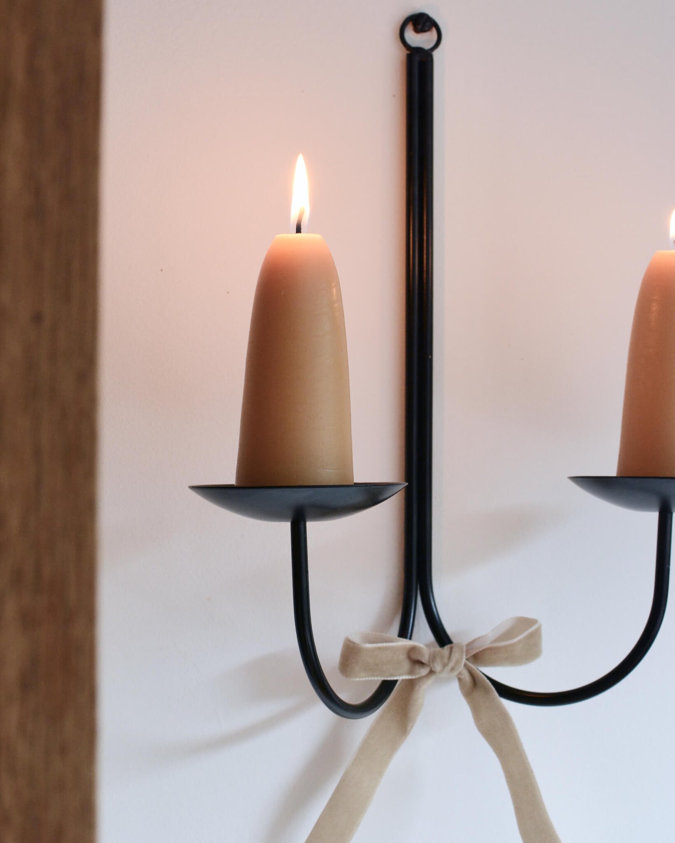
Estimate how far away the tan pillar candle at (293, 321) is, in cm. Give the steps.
Endpoints: (299, 155), (297, 487)
Physical span: about 15.5 cm
Span in the image = sqrt((299 - 297)^2 + (487 - 155)^2) = 332 px
Focal length: about 2210 px
Depth = focal length * physical span / span in the image = 2210 * 15.5 / 332 = 103.2 cm
